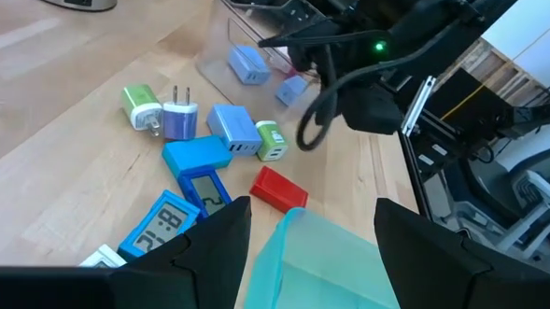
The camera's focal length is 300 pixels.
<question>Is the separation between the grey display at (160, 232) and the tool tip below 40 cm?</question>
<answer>Yes</answer>
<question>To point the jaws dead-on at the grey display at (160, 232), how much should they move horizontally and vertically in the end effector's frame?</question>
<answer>Left by 10.7 cm; down by 8.0 cm</answer>
